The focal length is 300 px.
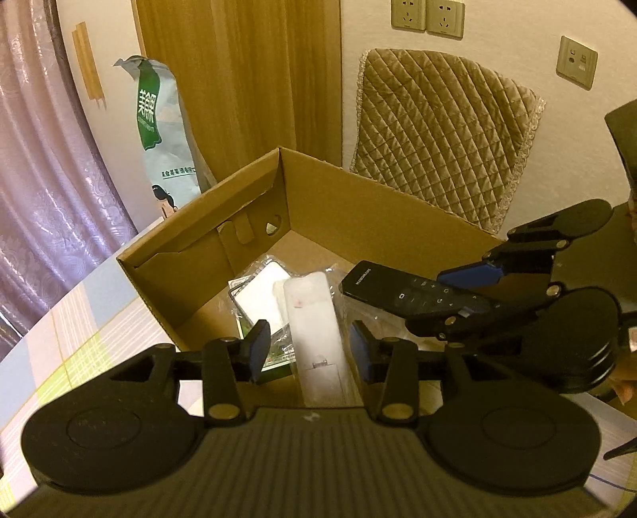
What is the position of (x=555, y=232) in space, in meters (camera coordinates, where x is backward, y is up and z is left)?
(-0.137, 0.014, -0.150)

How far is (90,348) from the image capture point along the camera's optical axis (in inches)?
11.42

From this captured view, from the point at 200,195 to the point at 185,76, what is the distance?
27.1cm

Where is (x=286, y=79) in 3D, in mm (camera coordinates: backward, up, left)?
(-550, 370, 54)

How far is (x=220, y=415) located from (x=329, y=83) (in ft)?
2.523

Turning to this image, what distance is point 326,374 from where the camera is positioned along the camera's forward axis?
0.203 metres

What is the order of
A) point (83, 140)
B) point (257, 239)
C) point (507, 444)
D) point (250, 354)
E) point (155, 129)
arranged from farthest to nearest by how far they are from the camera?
point (83, 140)
point (257, 239)
point (155, 129)
point (250, 354)
point (507, 444)

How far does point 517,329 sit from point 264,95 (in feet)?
1.905

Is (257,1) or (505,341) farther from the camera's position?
(257,1)

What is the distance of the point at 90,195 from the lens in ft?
3.175

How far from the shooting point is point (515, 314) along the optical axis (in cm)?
11.5

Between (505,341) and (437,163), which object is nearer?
(505,341)

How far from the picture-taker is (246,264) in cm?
35.9

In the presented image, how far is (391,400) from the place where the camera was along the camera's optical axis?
2.54 inches

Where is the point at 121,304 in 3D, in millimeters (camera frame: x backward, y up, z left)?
(-337, -68, 256)

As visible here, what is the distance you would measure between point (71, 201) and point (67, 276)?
1.196 feet

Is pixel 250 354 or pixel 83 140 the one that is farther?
pixel 83 140

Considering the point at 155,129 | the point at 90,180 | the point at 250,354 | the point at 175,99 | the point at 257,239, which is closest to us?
the point at 250,354

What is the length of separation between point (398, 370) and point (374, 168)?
0.703 meters

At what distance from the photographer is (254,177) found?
0.301m

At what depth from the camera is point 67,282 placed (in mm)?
1032

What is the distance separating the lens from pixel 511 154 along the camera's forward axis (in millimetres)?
463
